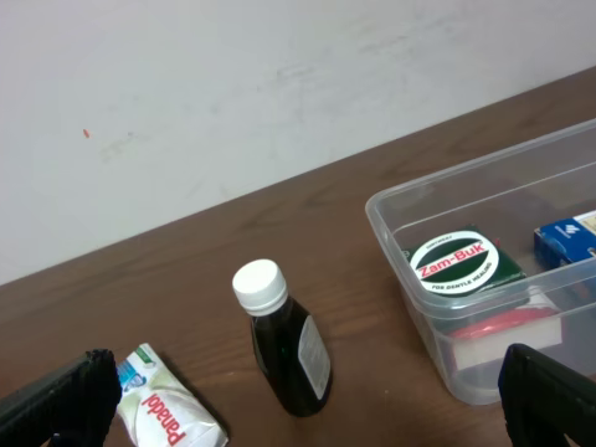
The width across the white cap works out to 0.029 m.
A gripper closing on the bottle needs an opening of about 0.043 m.
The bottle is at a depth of 0.253 m.
